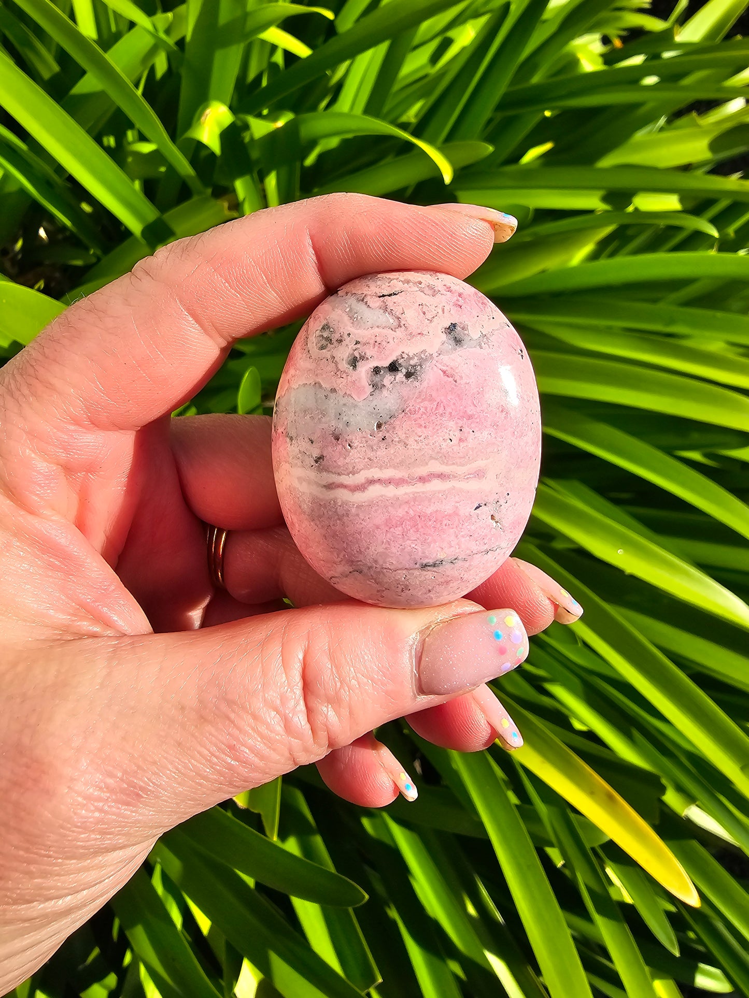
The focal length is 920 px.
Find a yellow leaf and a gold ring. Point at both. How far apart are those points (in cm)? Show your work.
Yellow leaf: pixel (598, 804), depth ≈ 20.1 cm
Gold ring: pixel (216, 554), depth ≈ 22.0 cm
Gap in the image plane ≈ 10.2 cm
Depth gap = 22.0 - 20.1 = 1.9 cm
Total distance = sqrt(gap in the image plane^2 + depth gap^2) = sqrt(10.2^2 + 1.9^2) = 10.4 cm
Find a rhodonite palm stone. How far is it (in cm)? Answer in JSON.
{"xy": [408, 439], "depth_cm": 15.3}
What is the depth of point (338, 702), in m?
0.162
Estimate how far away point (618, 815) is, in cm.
20.0
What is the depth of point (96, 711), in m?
0.150
